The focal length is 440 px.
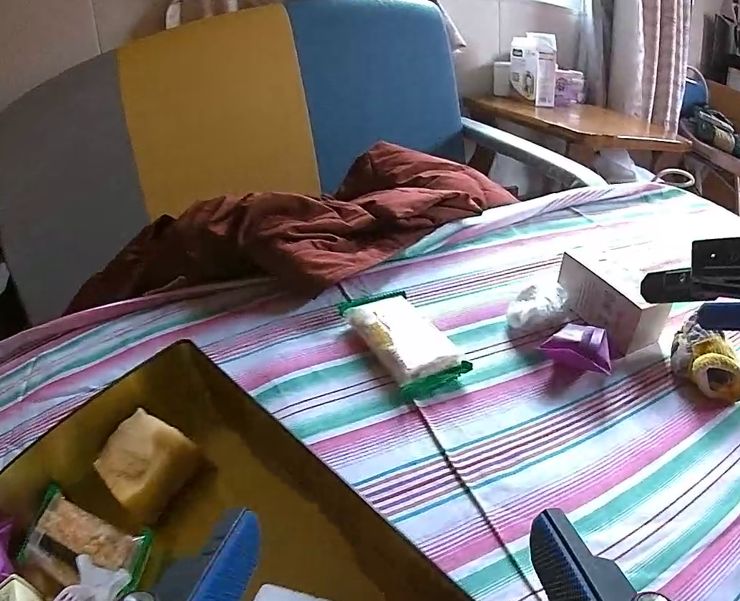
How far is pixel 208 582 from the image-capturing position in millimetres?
70

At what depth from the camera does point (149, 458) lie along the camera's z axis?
22.3 centimetres

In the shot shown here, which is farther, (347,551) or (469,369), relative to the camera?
(469,369)

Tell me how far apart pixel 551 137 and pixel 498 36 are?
545mm

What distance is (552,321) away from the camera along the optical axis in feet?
1.160

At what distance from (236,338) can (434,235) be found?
234 mm

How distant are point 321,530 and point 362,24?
3.375 ft

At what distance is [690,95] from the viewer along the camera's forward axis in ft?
4.768

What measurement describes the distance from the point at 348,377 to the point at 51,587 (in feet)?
0.864

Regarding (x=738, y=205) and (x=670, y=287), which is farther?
(x=738, y=205)

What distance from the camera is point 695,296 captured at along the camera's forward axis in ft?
0.601

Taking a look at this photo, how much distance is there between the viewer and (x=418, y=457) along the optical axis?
0.827 ft

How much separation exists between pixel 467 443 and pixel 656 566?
141mm

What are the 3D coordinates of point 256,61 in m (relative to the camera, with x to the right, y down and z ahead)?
(-0.245, -0.533, 0.835)

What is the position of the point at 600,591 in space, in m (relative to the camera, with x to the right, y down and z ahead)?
(0.046, 0.055, 0.063)

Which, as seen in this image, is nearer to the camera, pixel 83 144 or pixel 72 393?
pixel 72 393

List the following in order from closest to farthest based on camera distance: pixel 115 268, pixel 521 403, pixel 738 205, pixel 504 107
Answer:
1. pixel 521 403
2. pixel 115 268
3. pixel 504 107
4. pixel 738 205

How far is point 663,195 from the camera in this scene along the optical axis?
2.072ft

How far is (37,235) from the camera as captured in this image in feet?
2.550

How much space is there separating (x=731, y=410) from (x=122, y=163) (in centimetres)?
105.3

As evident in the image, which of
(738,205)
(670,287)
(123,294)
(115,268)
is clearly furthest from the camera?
(738,205)

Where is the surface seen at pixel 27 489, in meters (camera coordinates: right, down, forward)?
(-0.247, 0.115, 0.219)

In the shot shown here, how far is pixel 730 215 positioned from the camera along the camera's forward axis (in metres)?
0.603
